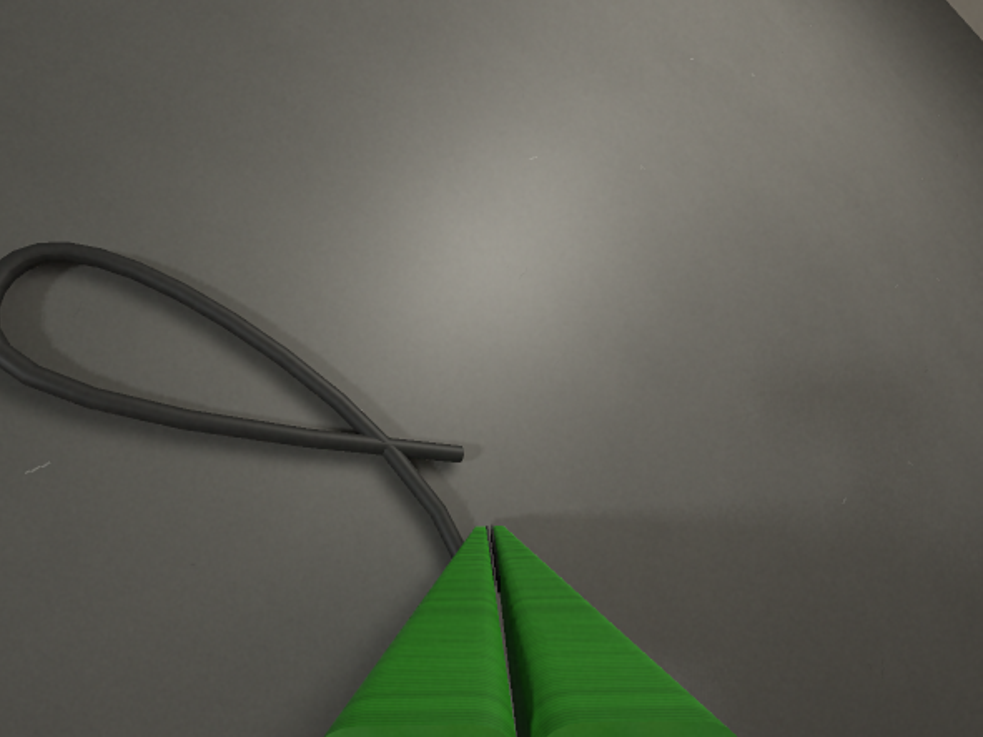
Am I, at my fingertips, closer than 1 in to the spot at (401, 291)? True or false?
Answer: False
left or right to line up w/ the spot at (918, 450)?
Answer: The answer is right.
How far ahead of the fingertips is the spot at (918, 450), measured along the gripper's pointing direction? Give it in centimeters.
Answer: I'd say 13.6 cm.
